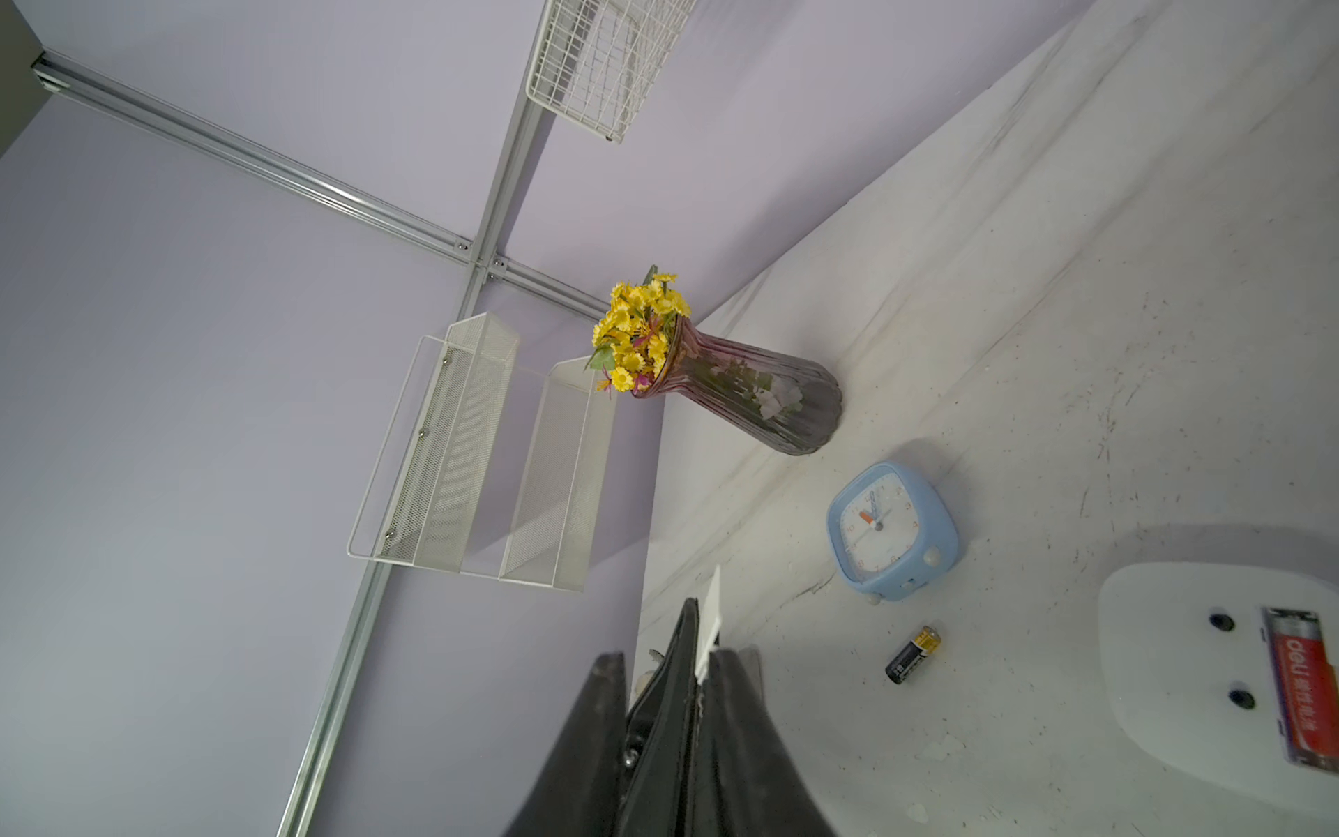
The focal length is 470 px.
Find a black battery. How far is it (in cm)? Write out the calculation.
Location: (915, 653)
Edges: (889, 678), (935, 632)
Size in pixels = √((935 − 889)² + (678 − 632)²) = 65 px
True size ≈ 5.1 cm
Distance = focal length × true size ÷ size in pixels = 470 × 5.1 ÷ 65 = 36.9 cm
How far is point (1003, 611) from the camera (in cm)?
32.8
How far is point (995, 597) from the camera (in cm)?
33.3
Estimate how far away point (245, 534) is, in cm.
60.2
